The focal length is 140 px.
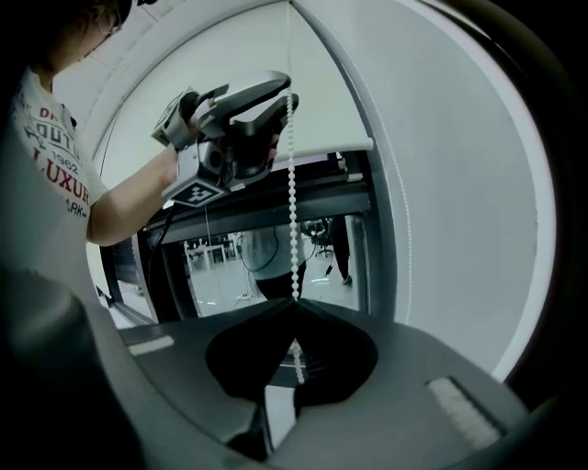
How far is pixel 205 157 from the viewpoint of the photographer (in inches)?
4.59

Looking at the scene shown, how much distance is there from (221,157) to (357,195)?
230 mm

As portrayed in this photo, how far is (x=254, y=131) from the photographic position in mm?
140

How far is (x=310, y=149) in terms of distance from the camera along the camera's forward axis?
0.754ft

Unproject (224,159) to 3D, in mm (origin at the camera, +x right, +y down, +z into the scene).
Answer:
(-84, -87, 142)

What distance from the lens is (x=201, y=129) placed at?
0.12 metres

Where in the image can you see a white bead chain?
[293,210]

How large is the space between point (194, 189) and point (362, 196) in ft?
0.88

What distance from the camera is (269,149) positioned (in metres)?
0.15

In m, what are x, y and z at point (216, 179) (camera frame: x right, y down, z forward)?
(-0.093, -0.062, 0.143)

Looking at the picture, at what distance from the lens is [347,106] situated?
20.6 cm

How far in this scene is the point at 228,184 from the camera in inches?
6.45

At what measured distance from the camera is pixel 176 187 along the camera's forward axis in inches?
4.75

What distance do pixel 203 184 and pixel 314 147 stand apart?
0.20 metres

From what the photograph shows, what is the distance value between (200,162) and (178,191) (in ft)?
0.15
